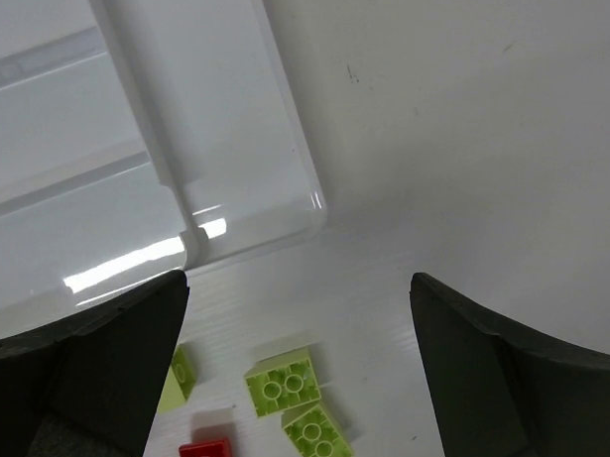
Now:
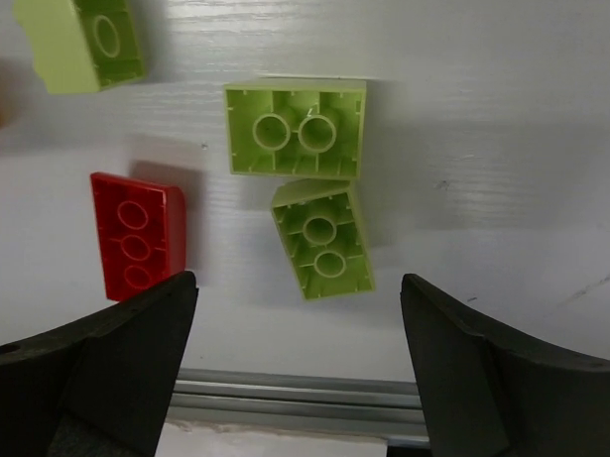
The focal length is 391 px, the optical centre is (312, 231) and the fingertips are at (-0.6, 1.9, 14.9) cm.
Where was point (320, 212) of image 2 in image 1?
[309, 422]
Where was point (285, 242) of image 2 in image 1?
[296, 446]
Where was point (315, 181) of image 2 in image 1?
[301, 406]
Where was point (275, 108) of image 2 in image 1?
[270, 378]
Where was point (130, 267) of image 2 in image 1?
out of view
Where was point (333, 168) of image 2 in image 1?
[307, 397]
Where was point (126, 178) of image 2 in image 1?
[196, 443]
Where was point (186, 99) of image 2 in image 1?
[220, 384]
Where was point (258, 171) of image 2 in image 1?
[270, 412]
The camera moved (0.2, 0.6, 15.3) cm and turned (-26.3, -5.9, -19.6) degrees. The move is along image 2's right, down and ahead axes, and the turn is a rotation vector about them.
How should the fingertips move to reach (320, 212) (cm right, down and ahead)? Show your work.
In image 1: (309, 422)
Lens distortion: small, but there's too little parallax to triangulate reliably
Depth ~ 14.7 cm
Right of the camera = (x - centre x) * depth / focal length = (320 - 312) * 14.7 / 391 = 0.3 cm
Down from the camera = (y - centre y) * depth / focal length = (212 - 231) * 14.7 / 391 = -0.7 cm
From the fingertips = (right, down, depth) - fingertips = (0.3, -0.7, 14.7) - (-0.6, 1.9, 14.9) = (0.9, -2.6, -0.2) cm
Would the fingertips close on that exact spot? no
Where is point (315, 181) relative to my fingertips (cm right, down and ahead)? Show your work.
In image 1: (301, 406)
Lens distortion: small, but there's too little parallax to triangulate reliably
Depth ~ 15.3 cm
Right of the camera = (x - centre x) * depth / focal length = (315 - 312) * 15.3 / 391 = 0.1 cm
Down from the camera = (y - centre y) * depth / focal length = (181 - 231) * 15.3 / 391 = -2.0 cm
From the fingertips = (right, down, depth) - fingertips = (0.1, -2.0, 15.3) - (-0.6, 1.9, 14.9) = (0.7, -3.9, 0.4) cm
Would the fingertips close on that exact spot? no
